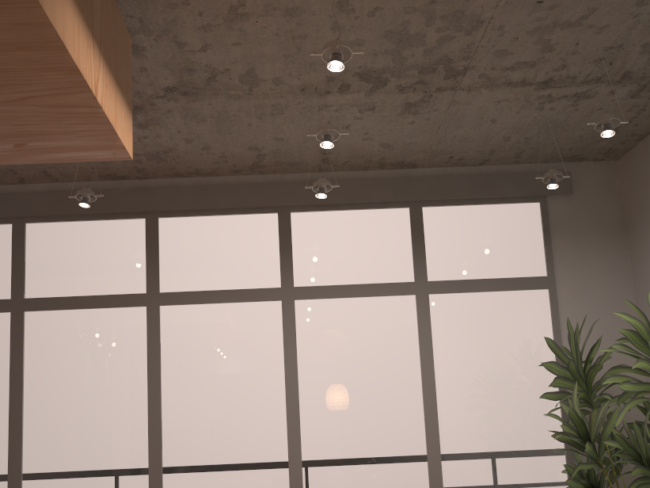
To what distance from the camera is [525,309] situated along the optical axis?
17.5 feet

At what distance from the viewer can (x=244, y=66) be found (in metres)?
3.96

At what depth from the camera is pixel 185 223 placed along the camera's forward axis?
5.40 metres

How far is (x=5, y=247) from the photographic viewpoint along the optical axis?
5290mm

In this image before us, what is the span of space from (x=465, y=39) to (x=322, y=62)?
0.77 m

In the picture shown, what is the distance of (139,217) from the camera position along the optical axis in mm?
5389

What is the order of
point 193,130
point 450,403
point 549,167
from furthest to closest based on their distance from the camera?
point 549,167 → point 450,403 → point 193,130

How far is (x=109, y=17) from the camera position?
113 inches

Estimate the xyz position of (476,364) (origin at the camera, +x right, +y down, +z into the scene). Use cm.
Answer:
(113, 90, 520)

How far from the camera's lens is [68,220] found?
536cm

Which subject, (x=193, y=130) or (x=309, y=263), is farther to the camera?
(x=309, y=263)

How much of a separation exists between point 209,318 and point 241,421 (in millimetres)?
802

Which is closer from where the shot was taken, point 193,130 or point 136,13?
point 136,13

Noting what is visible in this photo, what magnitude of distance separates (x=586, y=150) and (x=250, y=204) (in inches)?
101

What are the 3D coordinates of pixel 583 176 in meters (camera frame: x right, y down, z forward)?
(2.02, -0.52, 5.65)

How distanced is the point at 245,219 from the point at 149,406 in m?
1.60

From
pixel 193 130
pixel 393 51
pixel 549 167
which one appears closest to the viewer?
pixel 393 51

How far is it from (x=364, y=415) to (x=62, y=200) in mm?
2819

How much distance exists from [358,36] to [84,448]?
3400mm

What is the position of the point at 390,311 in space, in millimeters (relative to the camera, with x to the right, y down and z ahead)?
(497, 513, 5284)

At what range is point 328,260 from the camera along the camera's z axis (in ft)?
17.6

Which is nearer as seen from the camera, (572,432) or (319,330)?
(572,432)

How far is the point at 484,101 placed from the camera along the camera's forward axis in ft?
14.9
